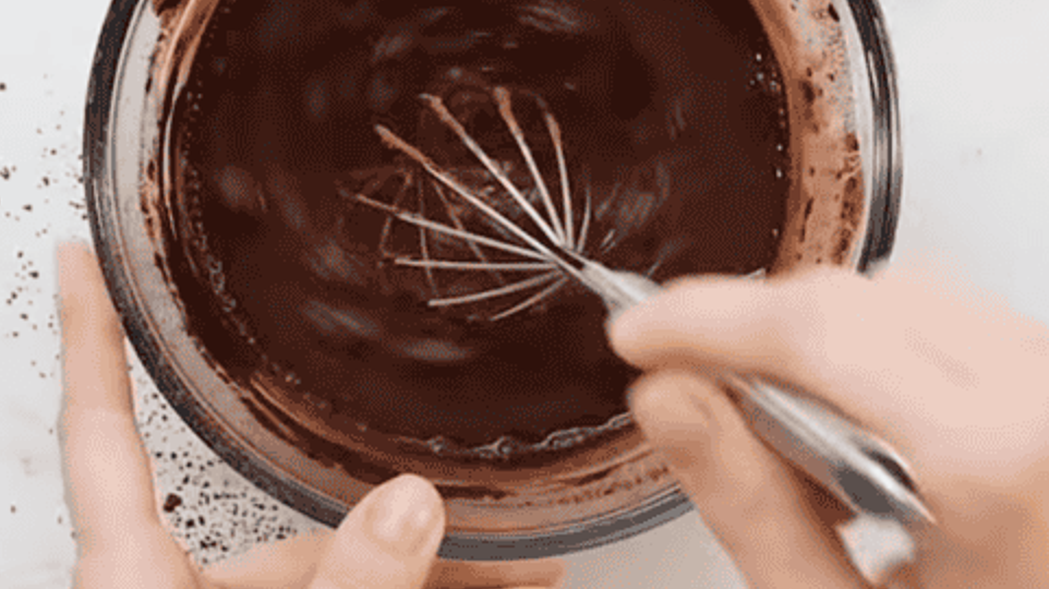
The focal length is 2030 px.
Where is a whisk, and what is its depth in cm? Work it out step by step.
Position in the image: (557, 249)
Edge pixels: (374, 129), (919, 533)
Size in pixels = √((919 − 374)² + (533 − 129)²) = 678 px
Actual size ≈ 17.6 cm
Depth = focal length × actual size / size in pixels = 2030 × 17.6 / 678 = 52.7 cm
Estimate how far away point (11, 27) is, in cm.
53.8
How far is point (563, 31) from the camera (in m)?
0.522
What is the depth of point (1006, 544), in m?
0.393
